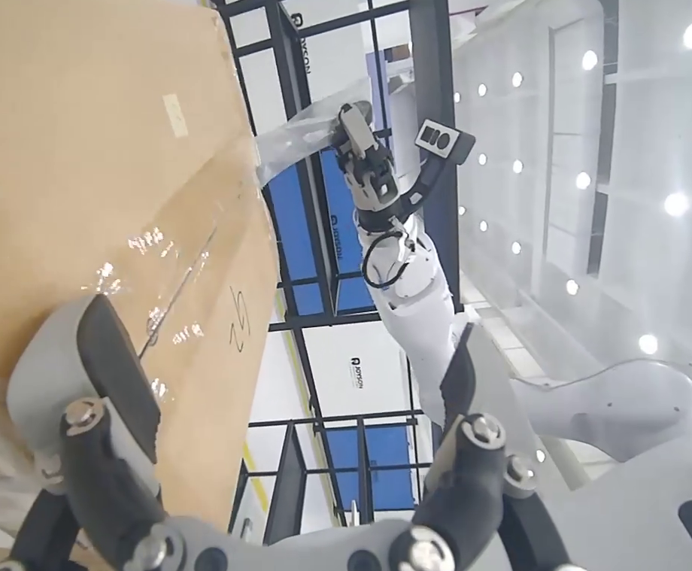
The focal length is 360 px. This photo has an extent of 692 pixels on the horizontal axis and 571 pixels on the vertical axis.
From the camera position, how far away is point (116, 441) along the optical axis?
6.3 centimetres

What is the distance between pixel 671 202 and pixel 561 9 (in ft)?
9.640

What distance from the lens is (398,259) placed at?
1.618 ft

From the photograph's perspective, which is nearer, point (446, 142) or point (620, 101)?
point (446, 142)

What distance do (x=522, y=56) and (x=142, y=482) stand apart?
7143mm

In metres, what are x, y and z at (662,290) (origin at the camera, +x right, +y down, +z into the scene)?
(3.554, 0.061, 4.415)

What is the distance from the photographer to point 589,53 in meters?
4.930

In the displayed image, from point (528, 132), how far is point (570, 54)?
41.89 inches

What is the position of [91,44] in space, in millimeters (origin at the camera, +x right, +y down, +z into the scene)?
(-87, -84, 113)

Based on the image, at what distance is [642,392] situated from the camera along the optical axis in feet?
1.581

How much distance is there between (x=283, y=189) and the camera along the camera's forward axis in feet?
9.518

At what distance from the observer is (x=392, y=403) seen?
3.632 metres

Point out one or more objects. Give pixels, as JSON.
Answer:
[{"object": "tape", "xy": [287, 142]}]

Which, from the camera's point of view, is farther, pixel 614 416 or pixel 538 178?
pixel 538 178

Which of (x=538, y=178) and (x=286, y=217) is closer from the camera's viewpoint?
(x=286, y=217)

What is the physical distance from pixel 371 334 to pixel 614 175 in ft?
12.952

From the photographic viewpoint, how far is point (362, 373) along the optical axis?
3518mm

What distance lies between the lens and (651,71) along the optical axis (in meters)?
4.323
